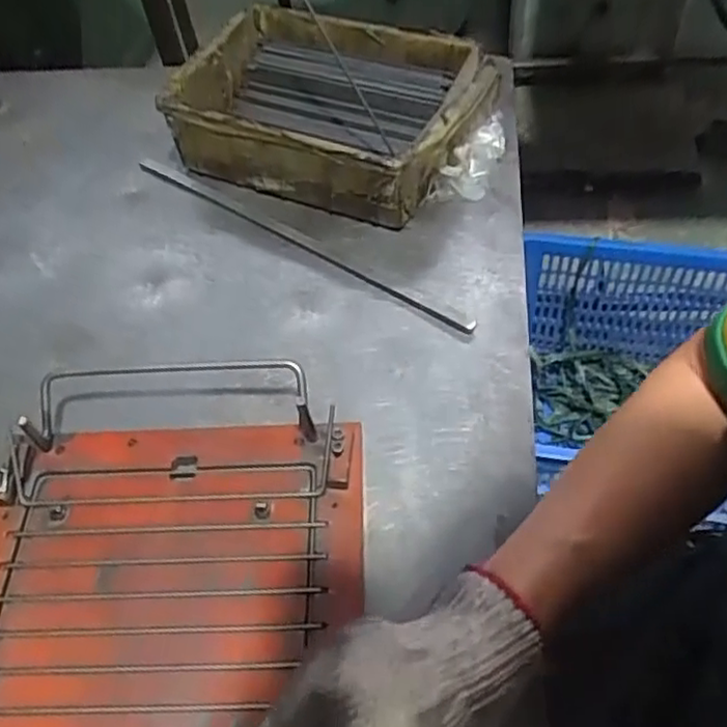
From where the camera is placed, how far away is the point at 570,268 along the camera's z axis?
1.16 meters

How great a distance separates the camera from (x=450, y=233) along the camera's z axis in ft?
1.95

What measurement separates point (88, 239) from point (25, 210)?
0.08m

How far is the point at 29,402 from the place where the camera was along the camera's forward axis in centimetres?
53.3

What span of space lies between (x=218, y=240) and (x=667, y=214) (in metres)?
1.28

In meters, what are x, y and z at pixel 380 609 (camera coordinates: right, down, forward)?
(0.010, 0.142, 0.414)

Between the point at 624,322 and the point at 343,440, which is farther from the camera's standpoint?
the point at 624,322

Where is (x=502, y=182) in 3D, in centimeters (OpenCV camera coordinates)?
(12.1, -15.8, 61.6)

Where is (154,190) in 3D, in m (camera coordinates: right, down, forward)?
(-0.197, -0.163, 0.661)

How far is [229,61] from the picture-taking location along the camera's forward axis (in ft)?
2.24

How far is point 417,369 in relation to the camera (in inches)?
20.43

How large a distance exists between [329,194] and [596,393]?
0.82 meters

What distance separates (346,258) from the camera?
57.4 centimetres

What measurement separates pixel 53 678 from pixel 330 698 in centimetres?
19.9

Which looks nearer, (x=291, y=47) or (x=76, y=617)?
(x=76, y=617)

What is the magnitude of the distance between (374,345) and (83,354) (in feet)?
0.73

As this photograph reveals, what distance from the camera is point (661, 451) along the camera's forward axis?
0.36 meters

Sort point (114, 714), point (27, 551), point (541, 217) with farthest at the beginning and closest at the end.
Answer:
point (541, 217)
point (27, 551)
point (114, 714)

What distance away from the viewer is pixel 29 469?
47.1cm

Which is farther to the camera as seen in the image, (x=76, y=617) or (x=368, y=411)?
(x=368, y=411)

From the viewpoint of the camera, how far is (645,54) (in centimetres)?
190.5

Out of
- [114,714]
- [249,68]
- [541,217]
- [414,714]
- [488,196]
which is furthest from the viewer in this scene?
[541,217]

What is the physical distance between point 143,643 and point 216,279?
0.941 ft
